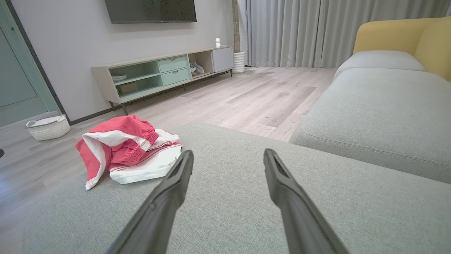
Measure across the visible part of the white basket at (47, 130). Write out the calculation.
True size ~ 19.9 cm
Edges: (45, 118), (49, 139)
Size in pixels = sqrt((49 - 45)**2 + (139 - 118)**2) = 21 px
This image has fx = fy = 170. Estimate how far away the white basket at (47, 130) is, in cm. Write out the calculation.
Depth = focal length * true size / size in pixels = 170 * 19.9 / 21 = 161.1 cm
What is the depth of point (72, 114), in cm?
176.4
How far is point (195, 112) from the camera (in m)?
1.733
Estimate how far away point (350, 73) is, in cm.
105.6
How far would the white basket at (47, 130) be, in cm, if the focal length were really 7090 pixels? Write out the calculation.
Depth = focal length * true size / size in pixels = 7090 * 19.9 / 21 = 6718.6 cm
